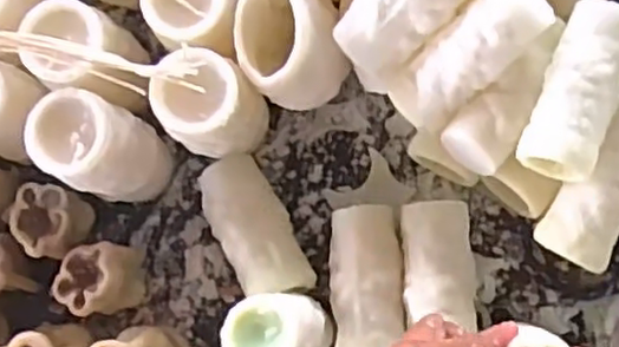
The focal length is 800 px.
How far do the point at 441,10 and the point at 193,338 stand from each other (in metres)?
0.307

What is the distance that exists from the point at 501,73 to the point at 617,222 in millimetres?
126

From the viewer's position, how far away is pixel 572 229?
0.512m

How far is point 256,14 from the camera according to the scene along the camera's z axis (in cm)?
55.2

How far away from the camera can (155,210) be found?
0.636 m

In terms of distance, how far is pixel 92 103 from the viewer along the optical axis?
55.1 cm

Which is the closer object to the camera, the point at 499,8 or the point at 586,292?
the point at 499,8

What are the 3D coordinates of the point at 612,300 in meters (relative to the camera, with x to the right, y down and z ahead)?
(0.216, 0.091, 0.550)

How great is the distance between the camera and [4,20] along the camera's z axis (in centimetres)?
57.2

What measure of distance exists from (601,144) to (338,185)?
0.664ft

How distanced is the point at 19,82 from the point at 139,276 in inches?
6.53

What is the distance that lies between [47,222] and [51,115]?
0.310ft

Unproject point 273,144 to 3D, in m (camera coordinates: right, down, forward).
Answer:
(-0.027, -0.023, 0.629)

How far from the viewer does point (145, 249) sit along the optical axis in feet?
2.075

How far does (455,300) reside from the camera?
0.536 meters

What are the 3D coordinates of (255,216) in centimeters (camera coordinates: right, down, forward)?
(-3.8, 3.1, 57.6)

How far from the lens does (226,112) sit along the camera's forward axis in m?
0.533

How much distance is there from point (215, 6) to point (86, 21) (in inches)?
3.46

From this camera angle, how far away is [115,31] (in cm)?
57.8
